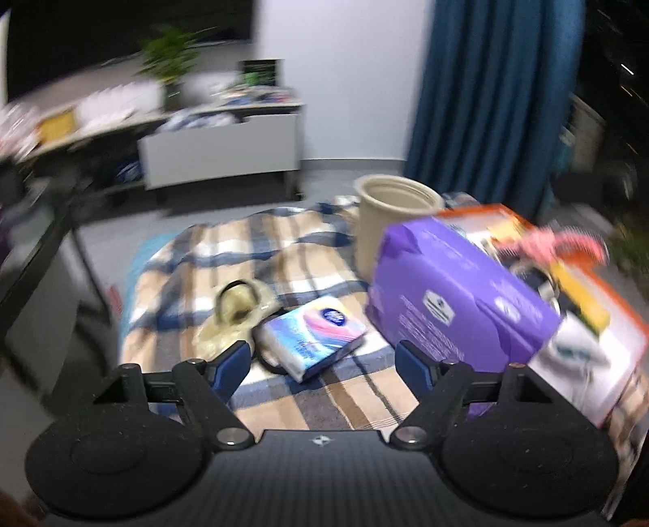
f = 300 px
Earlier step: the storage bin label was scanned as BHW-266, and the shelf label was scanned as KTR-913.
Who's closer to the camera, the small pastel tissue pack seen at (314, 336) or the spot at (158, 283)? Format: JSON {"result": "small pastel tissue pack seen at (314, 336)"}
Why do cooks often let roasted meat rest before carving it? Resting helps the meat keep more of its juices when it is cut.
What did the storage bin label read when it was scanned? The storage bin label read BHW-266.
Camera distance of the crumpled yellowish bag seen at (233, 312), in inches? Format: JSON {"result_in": 9.4}
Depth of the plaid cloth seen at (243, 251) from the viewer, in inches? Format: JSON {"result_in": 14.1}
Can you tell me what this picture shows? A black gripper with blue parts is in front of a cloth-covered surface holding a purple pack, a smaller pastel pack, a cream-coloured container and other odds and ends, with a blue curtain and a television stand behind.
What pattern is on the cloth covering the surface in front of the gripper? The cloth has a plaid pattern.
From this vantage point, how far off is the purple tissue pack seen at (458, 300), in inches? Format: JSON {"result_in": 7.3}
